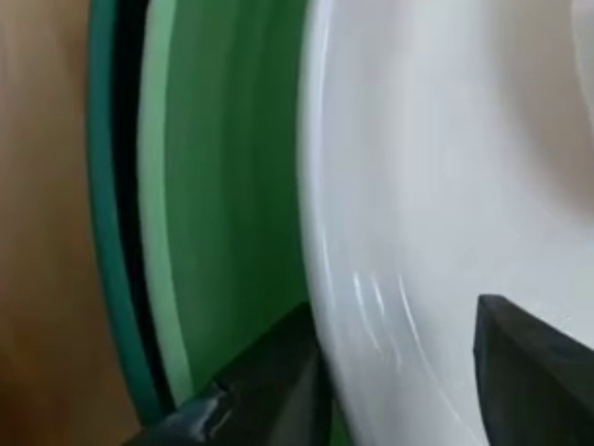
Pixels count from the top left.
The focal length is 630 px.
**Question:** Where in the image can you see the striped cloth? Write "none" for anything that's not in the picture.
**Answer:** none

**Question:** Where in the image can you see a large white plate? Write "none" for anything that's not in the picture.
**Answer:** (511, 217)

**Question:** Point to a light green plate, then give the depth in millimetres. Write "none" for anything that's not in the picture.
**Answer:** (224, 158), 87 mm

